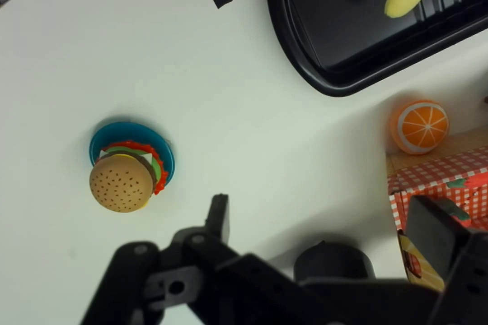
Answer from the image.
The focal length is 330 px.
(1) Please tell me the depth of the blue plate seen at (121,131) as seen from the camera.
Solution: 370 millimetres.
(2) Please tell me the depth of the hamburger as seen from the camera.
Solution: 341 millimetres.
(3) open gripper how much for the hamburger?
Solution: 78 millimetres.
